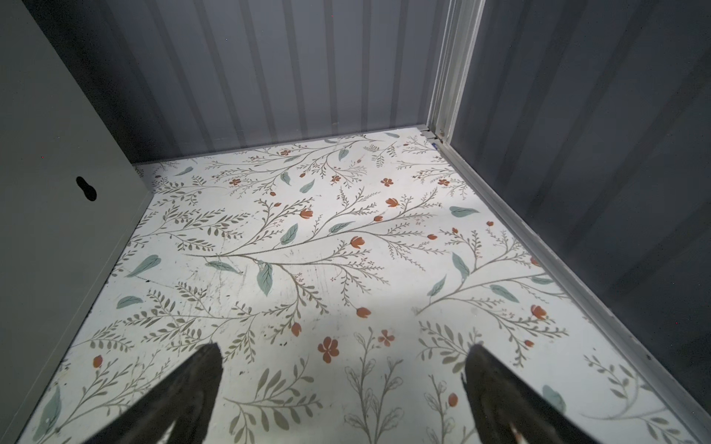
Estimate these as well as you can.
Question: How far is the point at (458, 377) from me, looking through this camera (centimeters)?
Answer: I'd estimate 17.7 centimeters.

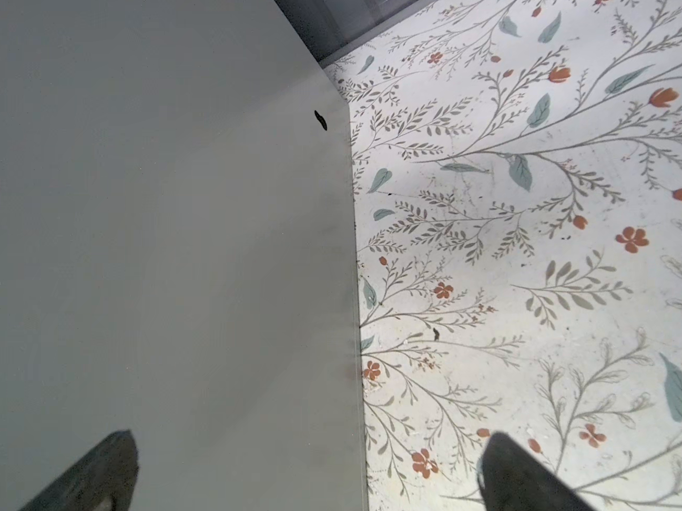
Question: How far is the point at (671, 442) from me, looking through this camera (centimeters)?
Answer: I'd estimate 22.0 centimeters.

